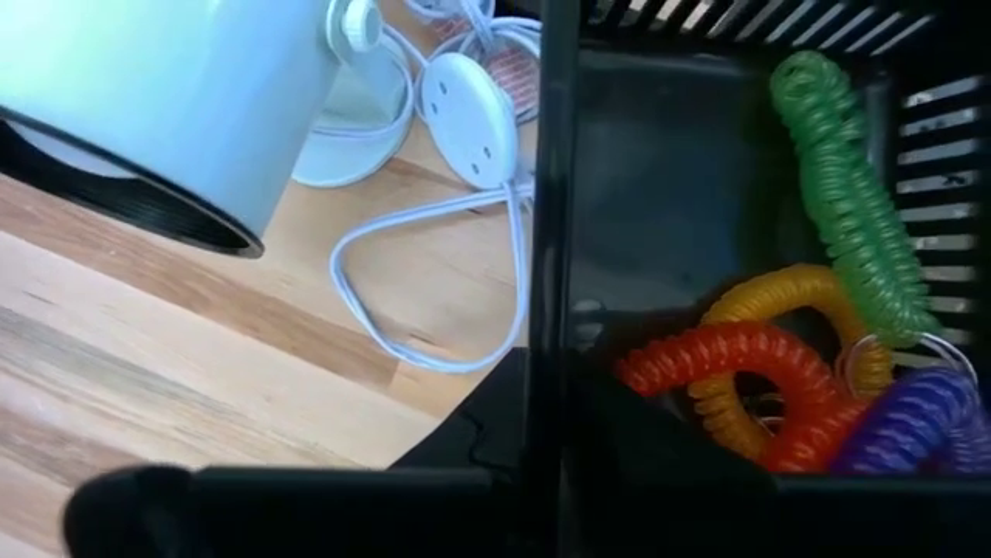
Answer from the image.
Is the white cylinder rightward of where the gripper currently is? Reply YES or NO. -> NO
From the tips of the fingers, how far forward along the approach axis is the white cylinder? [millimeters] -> 52
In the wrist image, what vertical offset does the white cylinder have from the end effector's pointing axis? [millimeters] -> 58 up
